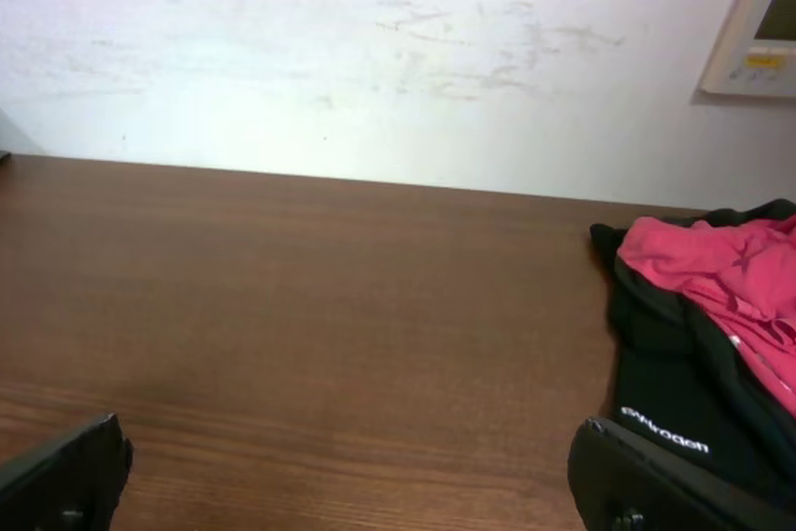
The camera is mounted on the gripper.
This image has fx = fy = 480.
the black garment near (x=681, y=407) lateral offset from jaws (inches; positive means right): 8.7
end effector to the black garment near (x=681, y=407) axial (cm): 17.7
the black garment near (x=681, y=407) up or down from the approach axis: down
